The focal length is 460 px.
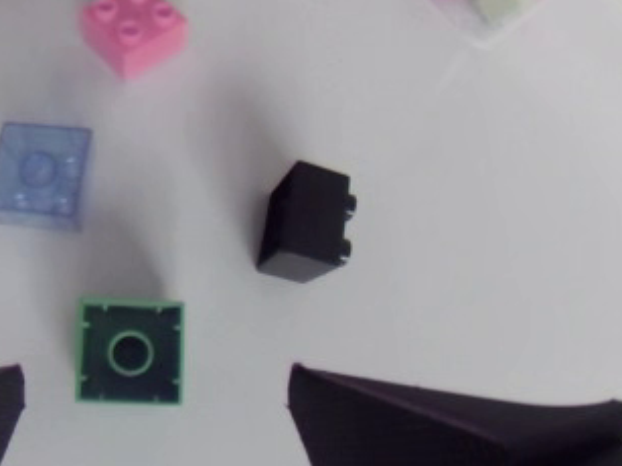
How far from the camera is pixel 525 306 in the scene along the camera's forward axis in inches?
8.34

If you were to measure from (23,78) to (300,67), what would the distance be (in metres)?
0.119

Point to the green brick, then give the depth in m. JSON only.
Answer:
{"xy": [130, 347], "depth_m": 0.125}

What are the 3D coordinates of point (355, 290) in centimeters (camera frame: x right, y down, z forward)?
(1.8, 2.2, 17.8)

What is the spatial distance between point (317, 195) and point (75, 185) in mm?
76

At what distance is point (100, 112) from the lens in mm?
160

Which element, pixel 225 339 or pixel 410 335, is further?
pixel 410 335

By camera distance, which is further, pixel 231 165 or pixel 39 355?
pixel 231 165

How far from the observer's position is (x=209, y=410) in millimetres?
147

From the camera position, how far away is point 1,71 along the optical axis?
149mm

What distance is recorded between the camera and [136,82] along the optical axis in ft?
0.552

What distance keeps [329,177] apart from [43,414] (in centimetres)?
12.4

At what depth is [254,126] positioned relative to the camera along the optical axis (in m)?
0.181

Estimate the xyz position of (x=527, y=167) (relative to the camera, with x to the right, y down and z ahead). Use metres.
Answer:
(0.125, -0.037, 0.238)

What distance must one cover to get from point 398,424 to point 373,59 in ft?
0.600

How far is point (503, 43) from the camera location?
10.43 inches

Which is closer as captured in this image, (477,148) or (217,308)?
(217,308)

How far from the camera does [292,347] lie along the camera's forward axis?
0.536 ft
